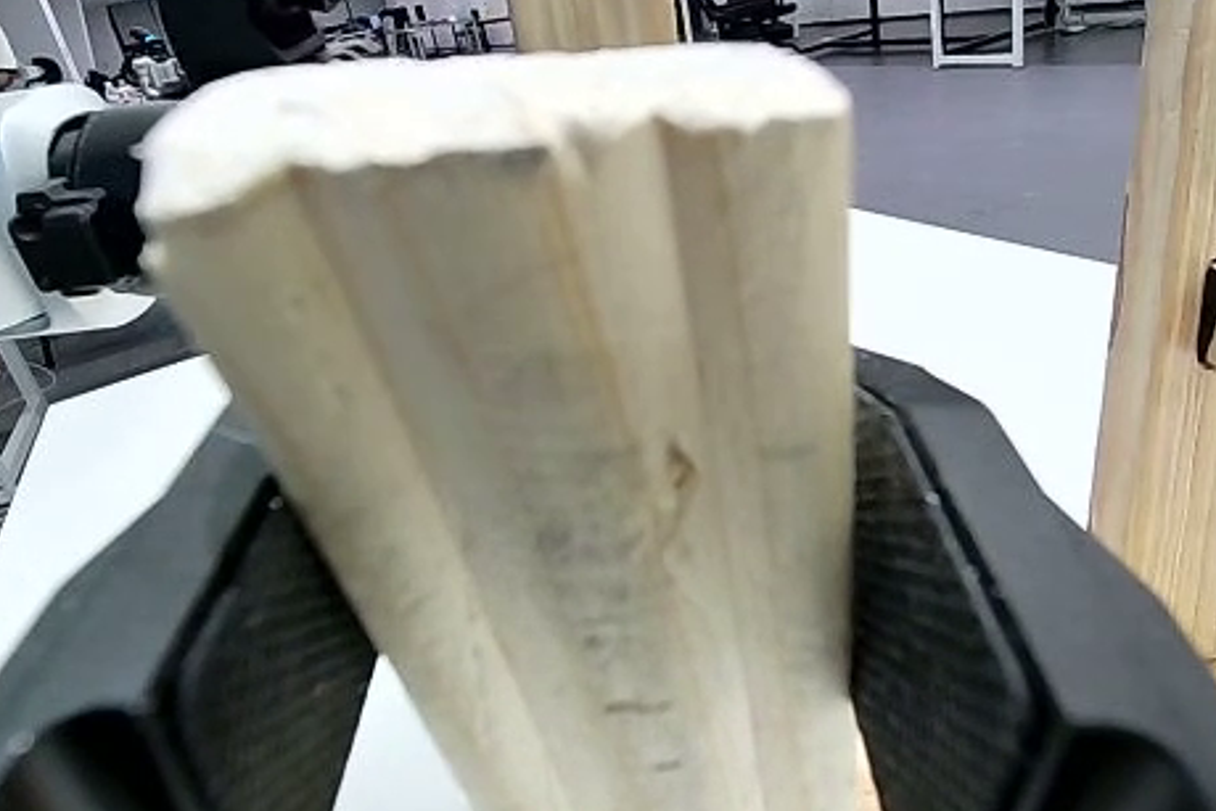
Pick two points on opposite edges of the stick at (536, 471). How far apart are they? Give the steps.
Actual size ~ 4.5 cm
Edge pixels: (285, 475), (850, 467)
Size in pixels = sqrt((850 - 285)**2 + (475 - 467)**2) = 565 px
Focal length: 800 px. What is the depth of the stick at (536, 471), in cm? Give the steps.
Distance = focal length * actual size / size in pixels = 800 * 4.5 / 565 = 6.4 cm
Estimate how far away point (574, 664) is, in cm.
7.2
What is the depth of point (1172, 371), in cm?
20.7
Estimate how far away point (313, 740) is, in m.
0.07
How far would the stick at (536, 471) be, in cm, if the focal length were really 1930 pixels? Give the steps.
Distance = focal length * actual size / size in pixels = 1930 * 4.5 / 565 = 15.4 cm
